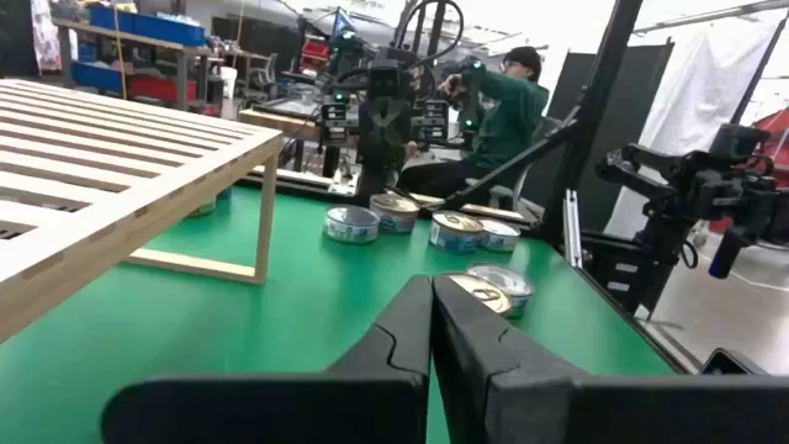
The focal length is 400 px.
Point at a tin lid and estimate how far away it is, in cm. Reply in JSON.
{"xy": [456, 221], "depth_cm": 67.3}
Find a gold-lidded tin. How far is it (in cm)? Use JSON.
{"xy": [396, 209], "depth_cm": 67.2}
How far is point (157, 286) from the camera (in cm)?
41.0
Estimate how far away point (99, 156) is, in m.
0.242
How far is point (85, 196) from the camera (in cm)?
18.2
